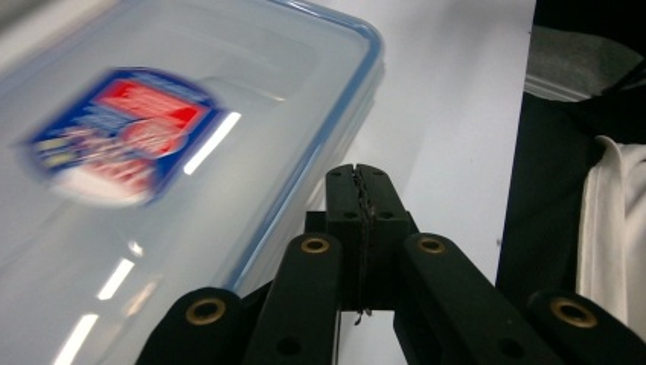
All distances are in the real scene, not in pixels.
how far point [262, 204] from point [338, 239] 10.1 centimeters.
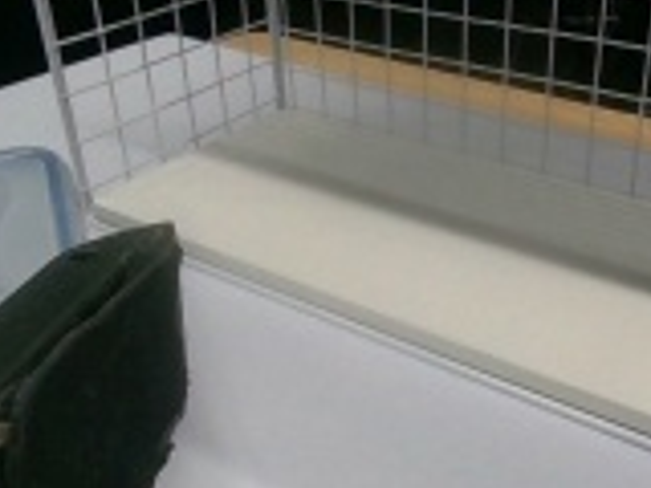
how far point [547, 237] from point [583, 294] 5.1 centimeters.
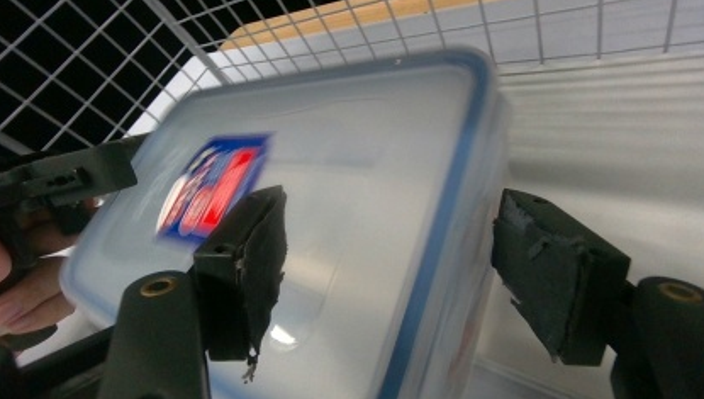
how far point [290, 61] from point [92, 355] 36.2 centimeters.
